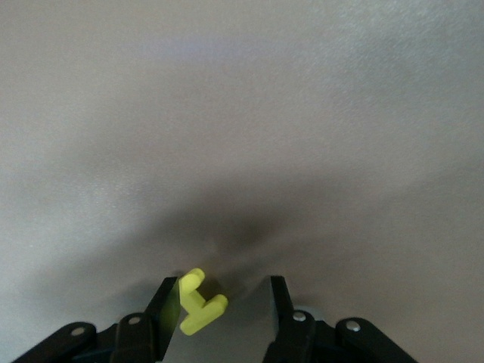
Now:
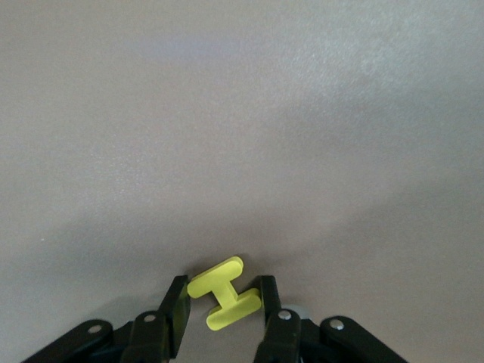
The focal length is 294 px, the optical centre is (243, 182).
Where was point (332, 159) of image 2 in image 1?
[271, 167]
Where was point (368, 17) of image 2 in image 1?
[298, 11]
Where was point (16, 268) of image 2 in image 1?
[15, 268]
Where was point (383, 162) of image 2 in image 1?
[325, 168]
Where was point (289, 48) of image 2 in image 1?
[217, 55]
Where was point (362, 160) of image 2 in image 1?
[302, 168]
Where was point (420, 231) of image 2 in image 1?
[369, 240]
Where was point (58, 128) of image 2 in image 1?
[27, 149]
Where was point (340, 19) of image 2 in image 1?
[268, 17]
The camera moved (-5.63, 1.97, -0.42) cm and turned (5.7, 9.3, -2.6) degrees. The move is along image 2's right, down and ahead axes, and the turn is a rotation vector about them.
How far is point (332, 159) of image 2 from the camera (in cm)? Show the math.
In image 1: (271, 167)
Lens distortion: small
Without the rotation = (271, 167) rotated by (-5.7, -9.3, 2.6) degrees = (223, 197)
Disparity in x = 223 - 332 = -109 px
Pixels from centre = 223 - 243 = -20 px
Depth = (focal length * move right - pixels from centre * move ahead) / disparity = (294 * (-5.63) - (-20) * (-0.42)) / (-109) = (-1655.22 - 8.4) / (-109) = -1663.62 / (-109) = 15.3 cm
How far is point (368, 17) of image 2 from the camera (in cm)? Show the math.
In image 1: (298, 11)
Lens distortion: small
Without the rotation = (298, 11) rotated by (-5.7, -9.3, 2.6) degrees = (255, 52)
Disparity in x = 255 - 368 = -113 px
Pixels from centre = 255 - 243 = 12 px
Depth = (focal length * move right - pixels from centre * move ahead) / disparity = (294 * (-5.63) - 12 * (-0.42)) / (-113) = (-1655.22 - (-5.04)) / (-113) = -1650.18 / (-113) = 14.6 cm
